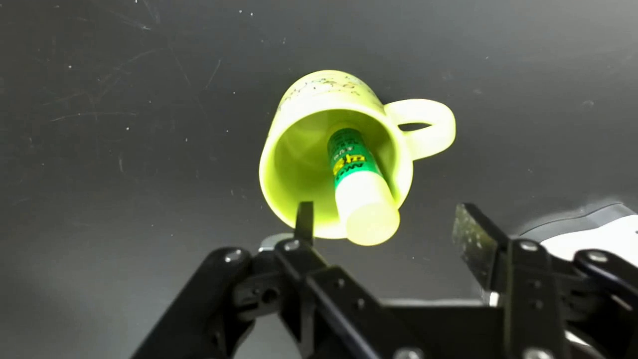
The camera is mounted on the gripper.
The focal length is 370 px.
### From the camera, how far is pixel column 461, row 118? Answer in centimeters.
approximately 29.4 centimeters

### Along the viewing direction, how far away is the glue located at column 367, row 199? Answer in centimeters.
approximately 19.1 centimeters

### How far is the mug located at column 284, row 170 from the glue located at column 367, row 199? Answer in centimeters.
approximately 8.5 centimeters

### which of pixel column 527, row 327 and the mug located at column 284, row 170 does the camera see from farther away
the mug located at column 284, row 170

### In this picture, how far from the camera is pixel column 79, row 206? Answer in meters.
approximately 0.324 meters

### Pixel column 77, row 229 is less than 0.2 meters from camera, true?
nope

